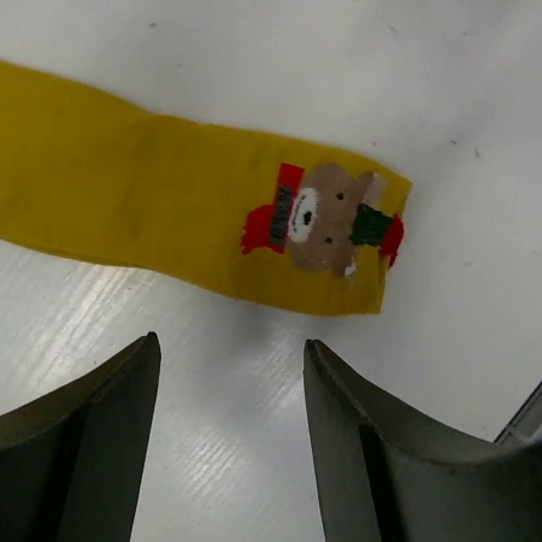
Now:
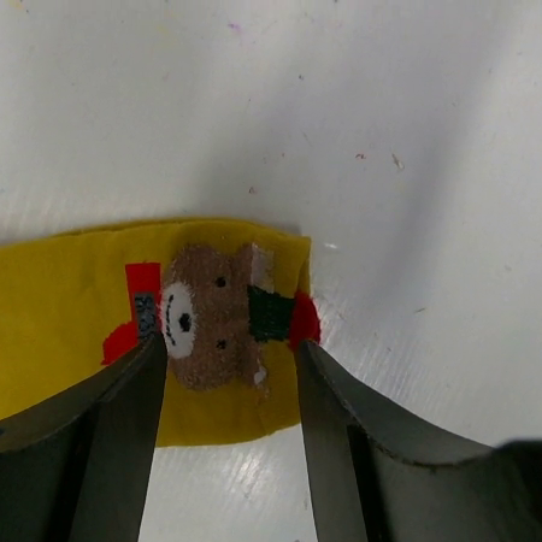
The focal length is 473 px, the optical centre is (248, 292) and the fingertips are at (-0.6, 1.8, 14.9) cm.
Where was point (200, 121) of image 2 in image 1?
[354, 86]
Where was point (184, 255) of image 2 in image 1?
[323, 169]
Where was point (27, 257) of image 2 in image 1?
[219, 136]
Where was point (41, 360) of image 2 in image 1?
[200, 213]
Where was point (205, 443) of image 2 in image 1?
[299, 310]
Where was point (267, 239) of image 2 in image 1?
[385, 172]
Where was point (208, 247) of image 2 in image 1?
[341, 168]
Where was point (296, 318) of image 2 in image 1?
[390, 233]
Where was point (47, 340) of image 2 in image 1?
[210, 200]
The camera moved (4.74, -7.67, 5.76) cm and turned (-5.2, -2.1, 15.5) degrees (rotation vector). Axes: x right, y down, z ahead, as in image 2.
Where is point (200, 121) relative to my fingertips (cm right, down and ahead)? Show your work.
Same point in image 1: (354, 86)
Lens distortion: small
With the camera's turn undone = (354, 86) rotated by (5.2, 2.1, -15.5) degrees = (309, 7)
Shift in y = 7 - 121 = -114 px
Pixels from centre = 7 - 292 = -285 px
Depth = (focal length * move down - pixels from centre * move ahead) / shift = (473 * (-7.67) - (-285) * 5.76) / (-114) = (-3627.91 - (-1641.6)) / (-114) = -1986.31 / (-114) = 17.4 cm
Right of the camera = (x - centre x) * depth / focal length = (200 - 248) * 17.4 / 473 = -1.8 cm
Down from the camera = (y - centre y) * depth / focal length = (121 - 292) * 17.4 / 473 = -6.3 cm
Offset = (right, down, depth) - fingertips = (-1.8, -6.3, 17.4) - (-0.6, 1.8, 14.9) = (-1.2, -8.1, 2.5) cm
Would closing now pinch that exact spot? no
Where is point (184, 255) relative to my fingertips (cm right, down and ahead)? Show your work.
Same point in image 1: (323, 169)
Lens distortion: small
With the camera's turn undone = (323, 169) rotated by (5.2, 2.1, -15.5) degrees = (300, 103)
Shift in y = 103 - 255 = -152 px
Pixels from centre = 103 - 292 = -189 px
Depth = (focal length * move down - pixels from centre * move ahead) / shift = (473 * (-7.67) - (-189) * 5.76) / (-152) = (-3627.91 - (-1088.64)) / (-152) = -2539.27 / (-152) = 16.7 cm
Right of the camera = (x - centre x) * depth / focal length = (184 - 248) * 16.7 / 473 = -2.3 cm
Down from the camera = (y - centre y) * depth / focal length = (255 - 292) * 16.7 / 473 = -1.3 cm
Offset = (right, down, depth) - fingertips = (-2.3, -1.3, 16.7) - (-0.6, 1.8, 14.9) = (-1.7, -3.1, 1.8) cm
Would closing now pinch that exact spot? no
